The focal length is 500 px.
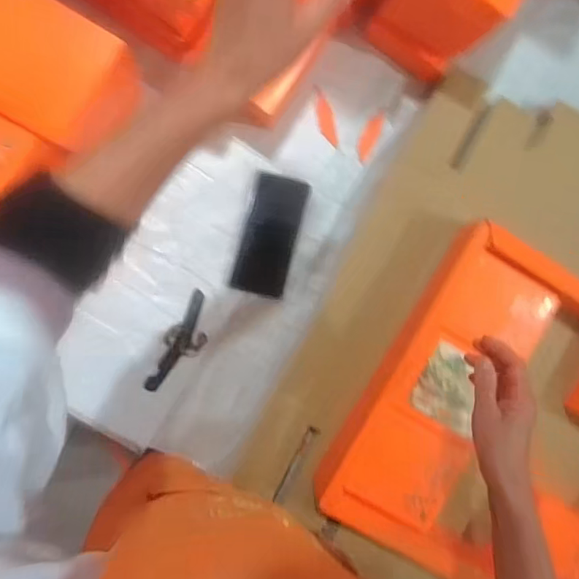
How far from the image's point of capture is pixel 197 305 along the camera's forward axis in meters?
0.683

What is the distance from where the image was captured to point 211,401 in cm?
70.2

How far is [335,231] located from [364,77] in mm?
214

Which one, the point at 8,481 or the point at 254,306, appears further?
the point at 254,306

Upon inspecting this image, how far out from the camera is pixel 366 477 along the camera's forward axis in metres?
0.619

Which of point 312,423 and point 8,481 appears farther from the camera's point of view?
point 312,423

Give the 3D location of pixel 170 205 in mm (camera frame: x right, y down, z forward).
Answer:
(-157, -113, 666)

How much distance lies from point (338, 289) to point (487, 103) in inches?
12.78

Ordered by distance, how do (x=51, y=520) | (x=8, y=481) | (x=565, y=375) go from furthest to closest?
1. (x=565, y=375)
2. (x=51, y=520)
3. (x=8, y=481)

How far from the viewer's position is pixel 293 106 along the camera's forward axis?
0.649 meters

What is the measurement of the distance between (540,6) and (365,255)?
440mm

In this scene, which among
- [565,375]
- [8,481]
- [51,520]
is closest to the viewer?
[8,481]

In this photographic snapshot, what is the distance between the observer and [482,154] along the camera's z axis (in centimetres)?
63.9

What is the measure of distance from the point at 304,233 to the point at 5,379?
0.469 metres

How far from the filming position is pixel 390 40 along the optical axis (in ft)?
2.048

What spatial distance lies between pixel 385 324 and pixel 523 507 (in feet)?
0.888

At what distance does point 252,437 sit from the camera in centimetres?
65.8

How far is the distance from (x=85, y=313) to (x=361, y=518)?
42.5 cm

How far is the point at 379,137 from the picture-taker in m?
0.671

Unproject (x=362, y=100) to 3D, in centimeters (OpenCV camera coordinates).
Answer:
(10.1, -26.1, 66.4)

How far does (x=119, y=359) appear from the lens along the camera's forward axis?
676 mm

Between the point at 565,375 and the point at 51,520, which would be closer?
the point at 51,520

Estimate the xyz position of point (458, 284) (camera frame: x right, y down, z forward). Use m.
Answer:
(0.207, -0.007, 0.599)
